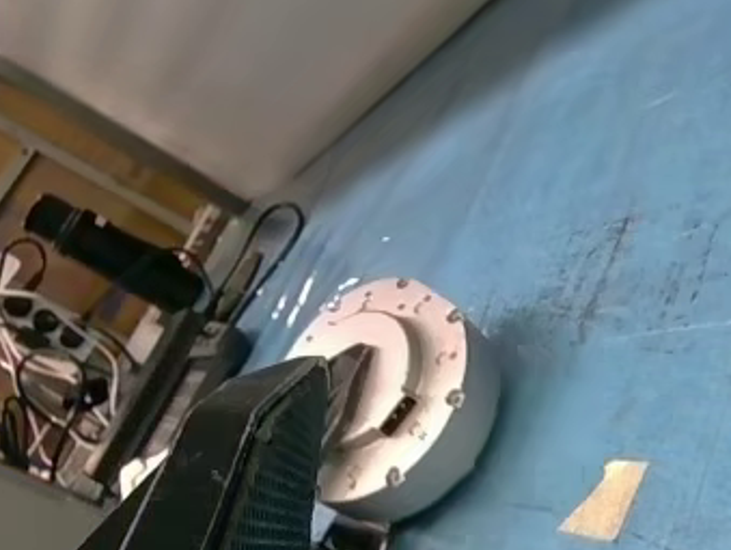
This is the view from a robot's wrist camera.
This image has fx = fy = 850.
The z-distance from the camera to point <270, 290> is 33 in.
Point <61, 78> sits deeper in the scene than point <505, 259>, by 33 in.
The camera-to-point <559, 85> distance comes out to 18 in.
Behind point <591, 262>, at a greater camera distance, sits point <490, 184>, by 6 in.
